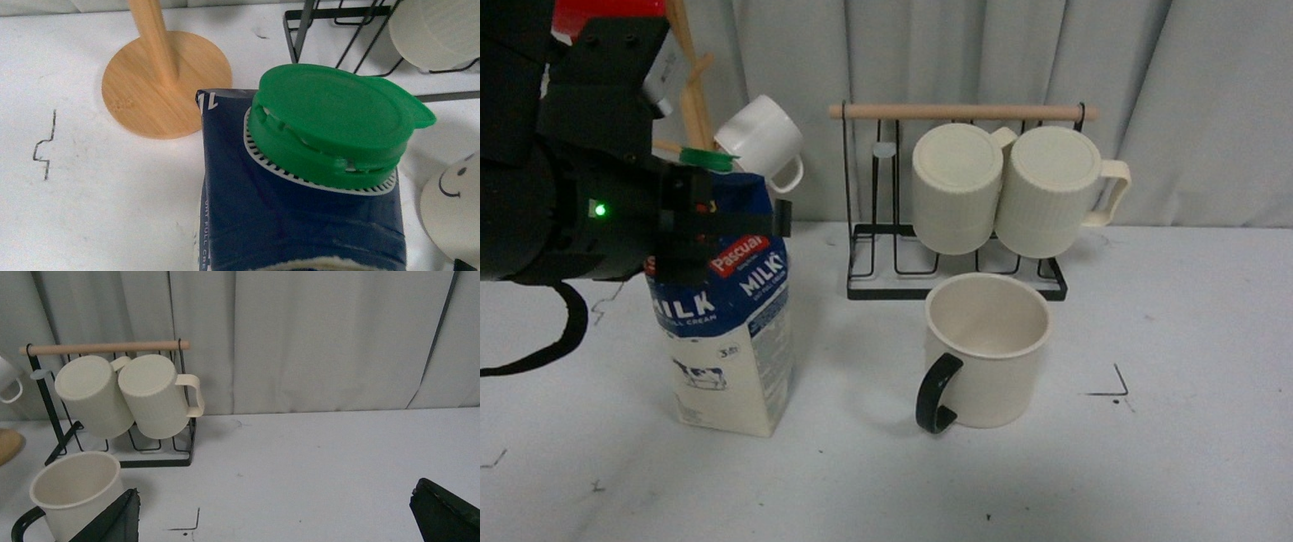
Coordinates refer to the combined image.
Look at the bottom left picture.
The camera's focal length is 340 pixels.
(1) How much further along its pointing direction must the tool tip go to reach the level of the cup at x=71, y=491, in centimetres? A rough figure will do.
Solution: 23
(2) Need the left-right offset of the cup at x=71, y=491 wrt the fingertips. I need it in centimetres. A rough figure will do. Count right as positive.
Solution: -21
